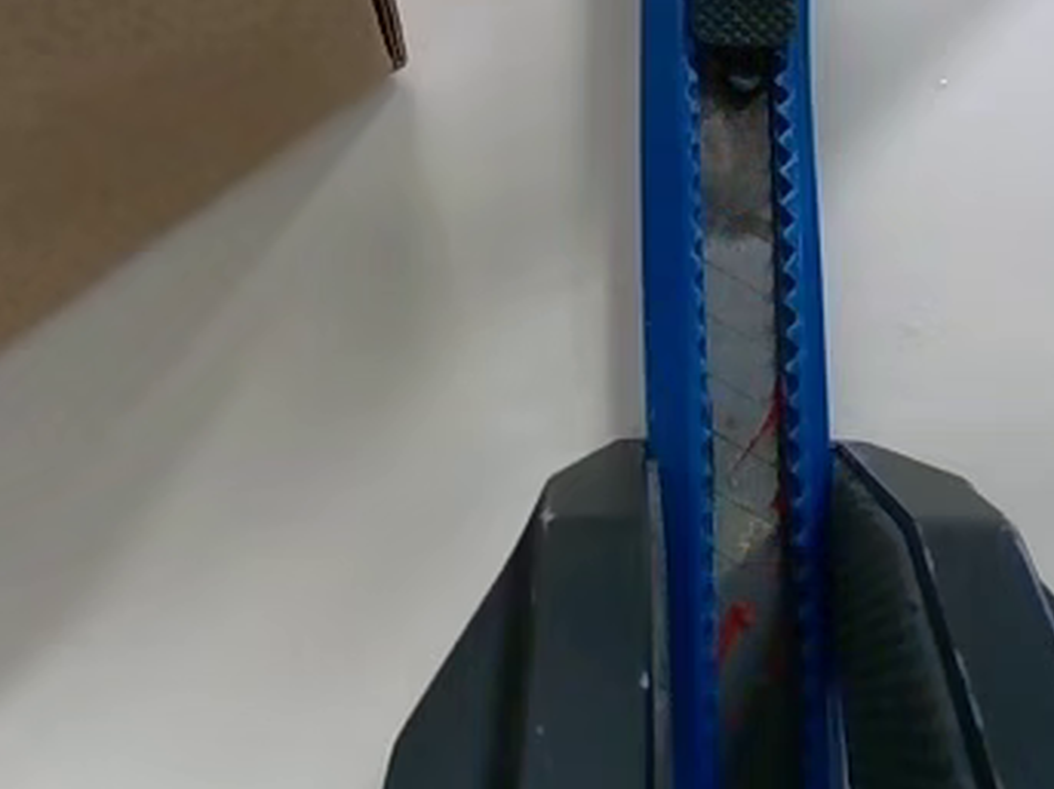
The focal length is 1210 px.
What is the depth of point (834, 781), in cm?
9.3
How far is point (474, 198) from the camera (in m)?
0.13
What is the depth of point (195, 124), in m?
0.11
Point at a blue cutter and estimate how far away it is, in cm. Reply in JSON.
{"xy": [723, 323], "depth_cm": 10.3}
